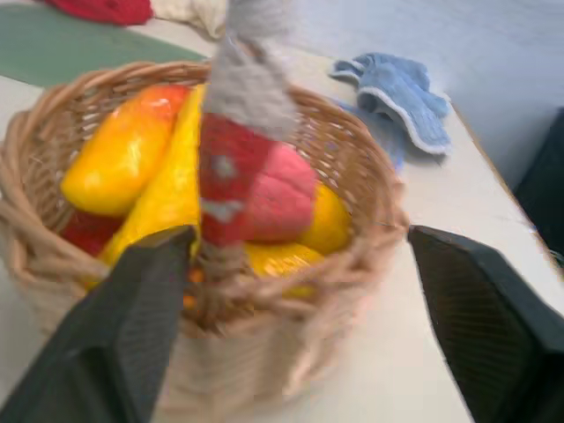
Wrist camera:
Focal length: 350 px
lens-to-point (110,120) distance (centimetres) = 19.4
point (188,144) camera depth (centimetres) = 19.0
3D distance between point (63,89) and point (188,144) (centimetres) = 7.6
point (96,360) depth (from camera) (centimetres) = 5.9
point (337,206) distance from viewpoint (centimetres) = 22.3
